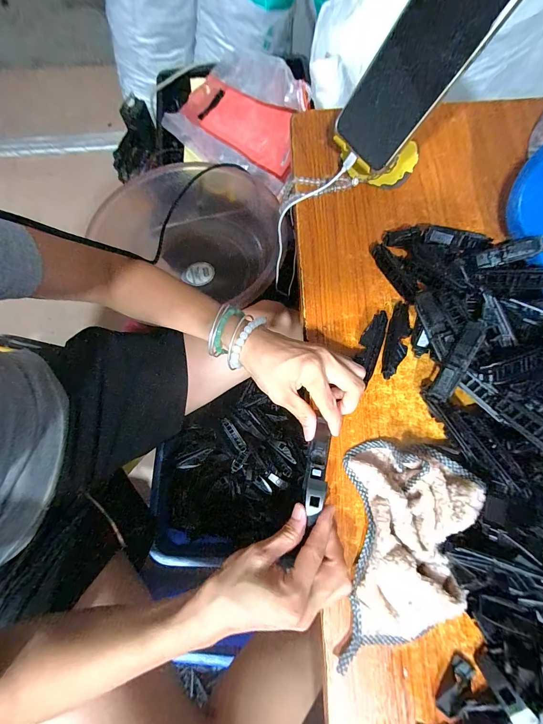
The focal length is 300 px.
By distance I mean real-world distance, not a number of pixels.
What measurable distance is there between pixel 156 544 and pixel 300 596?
438mm

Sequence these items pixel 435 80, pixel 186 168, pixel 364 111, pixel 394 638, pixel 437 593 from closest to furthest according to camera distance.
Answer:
pixel 437 593
pixel 394 638
pixel 435 80
pixel 364 111
pixel 186 168

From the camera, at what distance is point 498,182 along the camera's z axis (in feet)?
1.201

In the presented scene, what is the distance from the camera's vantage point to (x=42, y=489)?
1.087ft

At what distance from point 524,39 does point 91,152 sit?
50.56 inches

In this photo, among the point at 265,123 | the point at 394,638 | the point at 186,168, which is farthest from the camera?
the point at 265,123

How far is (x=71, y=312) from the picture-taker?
1044 millimetres

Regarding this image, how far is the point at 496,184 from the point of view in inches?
14.40

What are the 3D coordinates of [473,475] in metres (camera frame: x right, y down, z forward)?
(0.174, 0.098, 0.261)

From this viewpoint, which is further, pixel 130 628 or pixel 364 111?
pixel 364 111

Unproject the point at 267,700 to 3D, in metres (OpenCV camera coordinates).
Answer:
(-0.004, 0.343, 0.306)

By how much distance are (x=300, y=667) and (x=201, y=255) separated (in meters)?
0.718

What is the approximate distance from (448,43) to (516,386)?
300mm

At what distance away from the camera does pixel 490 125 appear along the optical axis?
38.4cm

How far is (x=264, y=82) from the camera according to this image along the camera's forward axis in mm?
719

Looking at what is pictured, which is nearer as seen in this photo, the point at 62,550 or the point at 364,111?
the point at 364,111

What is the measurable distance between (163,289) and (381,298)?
0.237 meters

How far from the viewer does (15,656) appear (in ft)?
0.800

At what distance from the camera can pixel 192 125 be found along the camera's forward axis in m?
0.772

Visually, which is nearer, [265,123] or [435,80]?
[435,80]

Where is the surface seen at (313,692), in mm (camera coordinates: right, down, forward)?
(46, 363, 333)

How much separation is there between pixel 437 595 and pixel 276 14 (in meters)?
1.192

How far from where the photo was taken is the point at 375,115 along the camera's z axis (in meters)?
0.331
